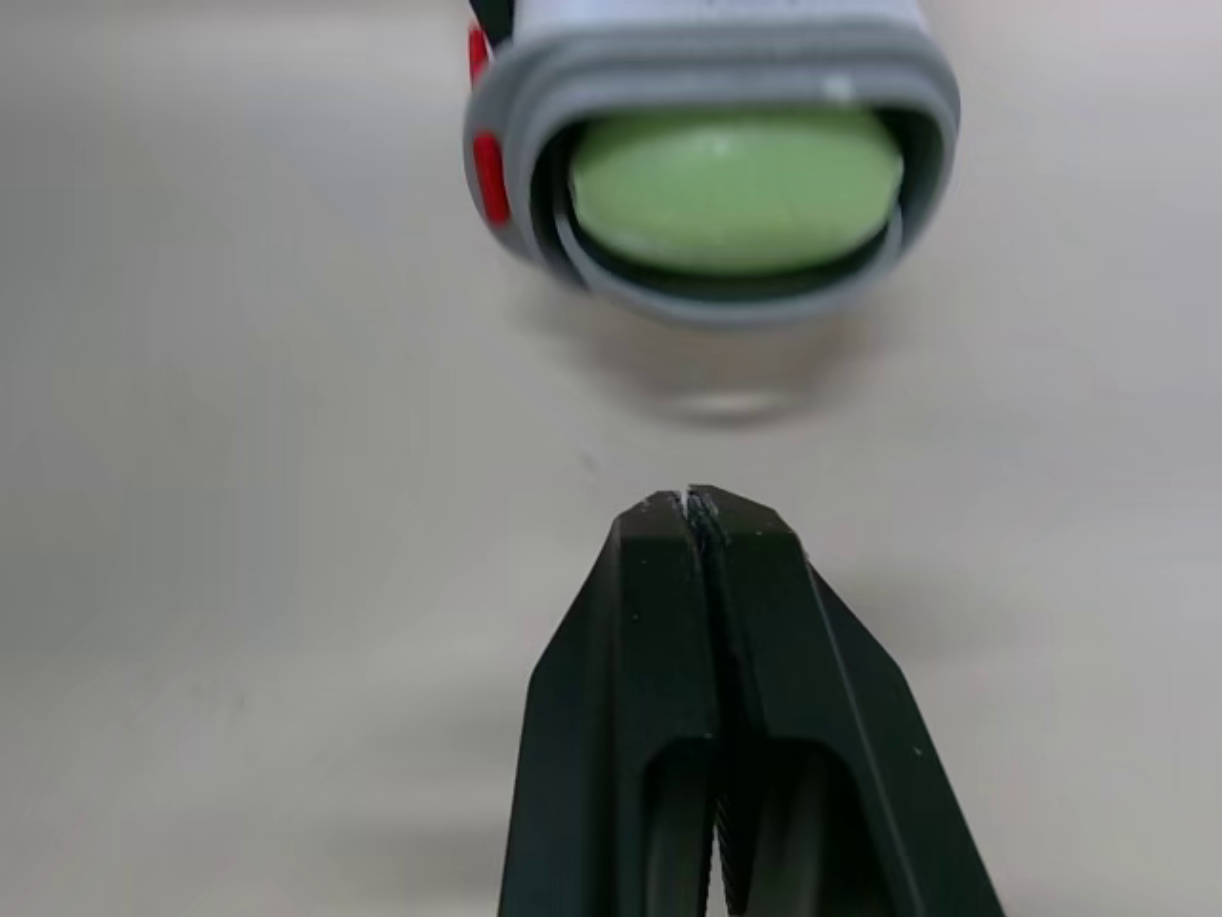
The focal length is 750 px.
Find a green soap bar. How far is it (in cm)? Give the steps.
Pixel: (701, 191)
Edges: (573, 196), (898, 189)
Span in the image = √((898 − 573)² + (196 − 189)²) = 325 px
Real span ≈ 4.3 cm
Distance = focal length × real span / span in the image = 750 × 4.3 / 325 = 9.9 cm
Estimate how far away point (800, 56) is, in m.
0.09
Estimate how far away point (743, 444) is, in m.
0.14
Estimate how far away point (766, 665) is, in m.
0.06
